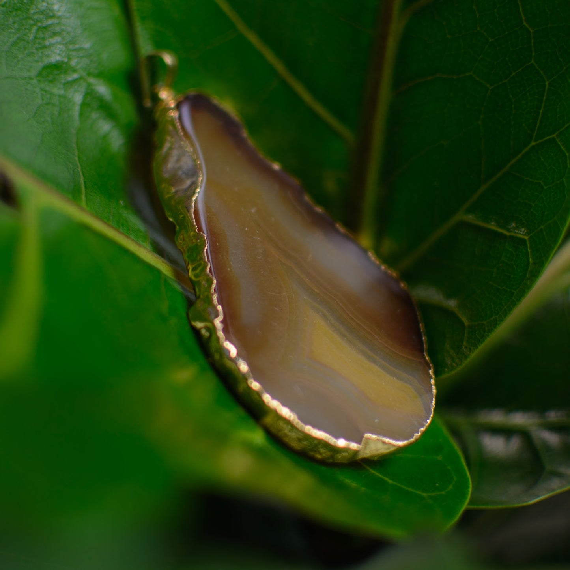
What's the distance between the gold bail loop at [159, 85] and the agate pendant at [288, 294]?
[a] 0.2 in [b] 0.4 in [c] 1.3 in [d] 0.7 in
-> c
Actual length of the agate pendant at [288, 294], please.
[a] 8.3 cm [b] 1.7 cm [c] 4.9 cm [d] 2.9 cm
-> c
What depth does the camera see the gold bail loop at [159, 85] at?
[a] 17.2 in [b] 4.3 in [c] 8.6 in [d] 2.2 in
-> b
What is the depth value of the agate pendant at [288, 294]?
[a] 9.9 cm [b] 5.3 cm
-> a
